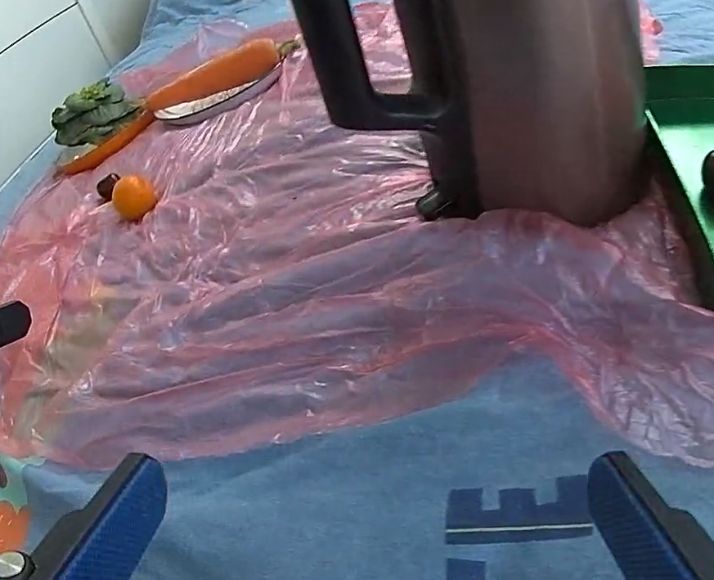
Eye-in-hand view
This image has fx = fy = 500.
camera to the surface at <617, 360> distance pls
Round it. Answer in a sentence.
The surface at <617, 360> appears at a camera distance of 20 cm.

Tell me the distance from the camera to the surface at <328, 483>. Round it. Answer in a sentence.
The distance from the camera to the surface at <328, 483> comes out to 21 cm.

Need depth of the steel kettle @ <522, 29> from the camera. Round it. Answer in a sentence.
Along the camera's viewing axis, the steel kettle @ <522, 29> is 20 cm out.

